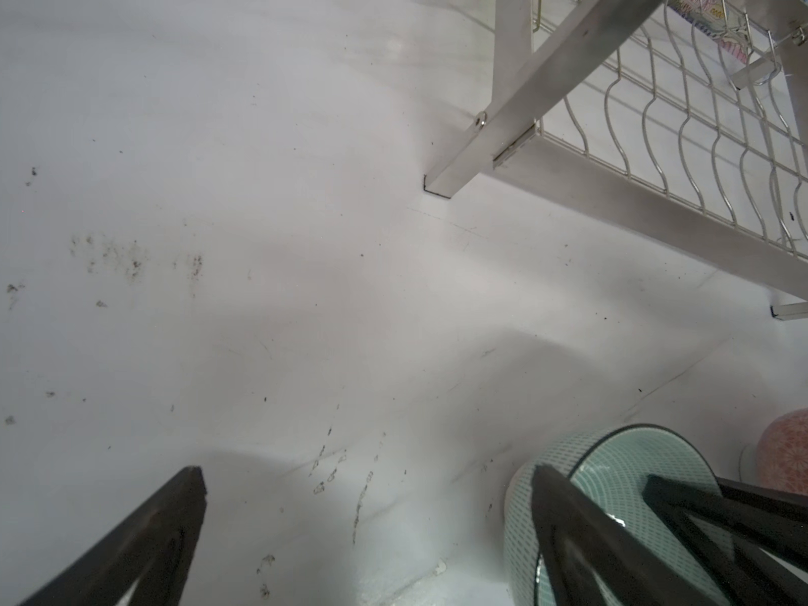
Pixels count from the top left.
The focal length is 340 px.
how much to nudge the hand left or right for the pale aqua dash-patterned ceramic bowl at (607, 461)
Answer in inches. Answer: right 5.0
What's the approach distance from the fingertips to the pale aqua dash-patterned ceramic bowl? Answer in inches. Number only. Answer: 2.4
